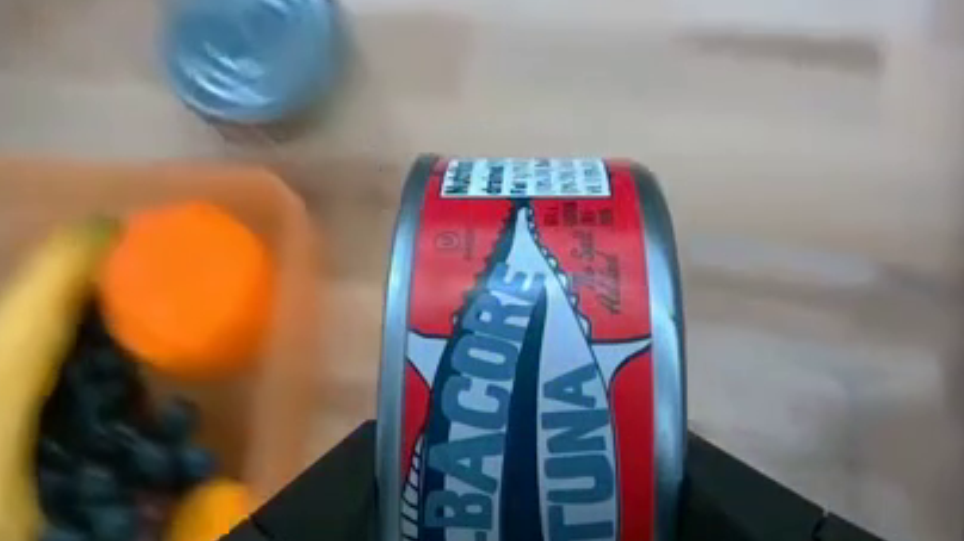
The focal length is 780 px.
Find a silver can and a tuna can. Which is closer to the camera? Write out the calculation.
Silver can: pixel (254, 34), depth ≈ 34.4 cm
Tuna can: pixel (535, 356), depth ≈ 8.5 cm
Depths: 8.5 < 34.4
Answer: tuna can
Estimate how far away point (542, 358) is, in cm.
8.5
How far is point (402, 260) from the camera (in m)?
0.093
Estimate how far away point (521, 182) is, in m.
0.101
